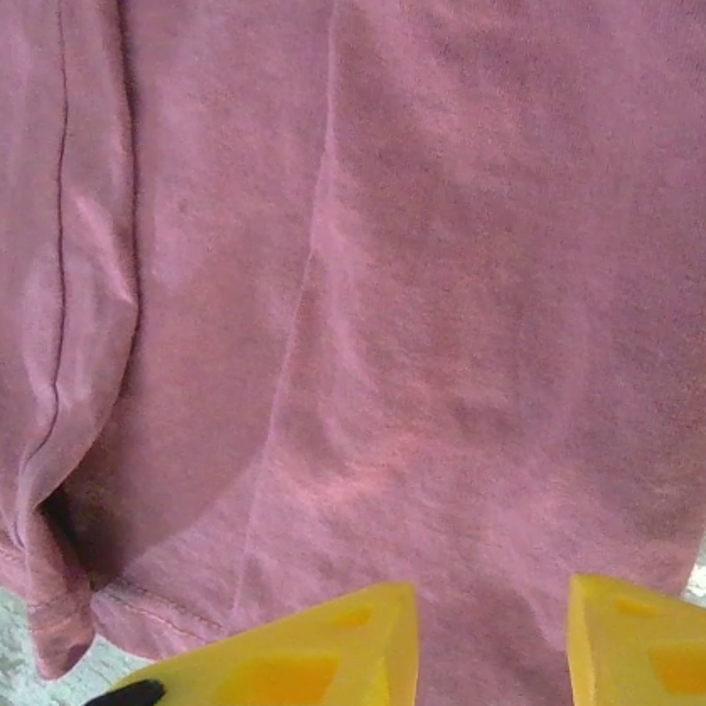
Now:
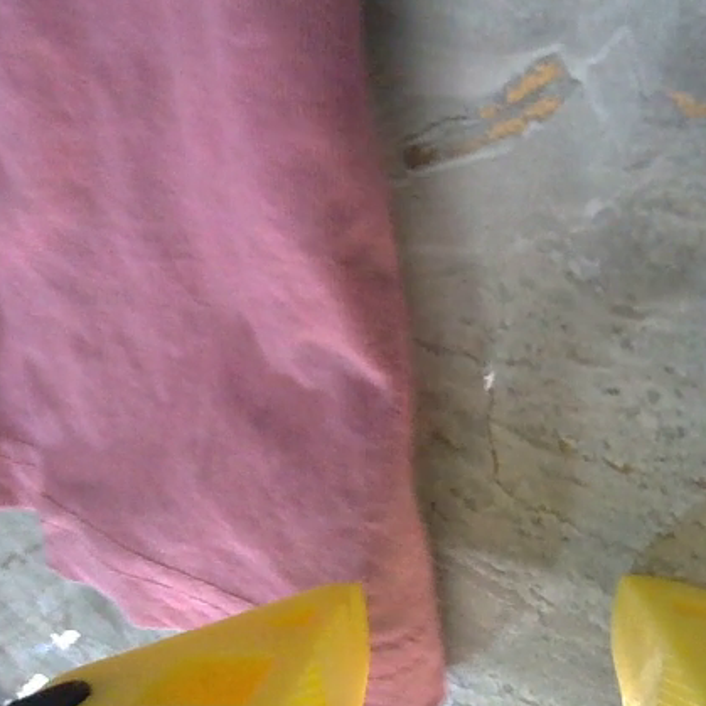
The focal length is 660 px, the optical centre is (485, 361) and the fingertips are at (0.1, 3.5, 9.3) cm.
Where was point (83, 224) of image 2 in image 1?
[386, 494]
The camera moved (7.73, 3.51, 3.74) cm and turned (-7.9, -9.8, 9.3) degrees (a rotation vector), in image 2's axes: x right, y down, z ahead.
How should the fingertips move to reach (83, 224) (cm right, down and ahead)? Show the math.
In image 1: (386, 494)
Lens distortion: small
Without the rotation = (386, 494) rotated by (7.9, 9.8, -9.3) degrees = (515, 406)
Disparity in x = 515 - 83 = 432 px
Pixels from centre = 515 - 485 = 30 px
Depth = (focal length · move right - pixels from centre · move ahead) / disparity = (660 · 7.73 - 30 · 3.74) / 432 = (5101.8 - 112.2) / 432 = 4989.6 / 432 = 11.6 cm
Right of the camera = (x - centre x) · depth / focal length = (83 - 485) · 11.6 / 660 = -7.1 cm
Down from the camera = (y - centre y) · depth / focal length = (224 - 361) · 11.6 / 660 = -2.4 cm
From the fingertips = (right, down, depth) - fingertips = (-7.1, -2.4, 11.6) - (0.1, 3.5, 9.3) = (-7.2, -5.9, 2.3) cm
Would the fingertips close on that exact spot? no
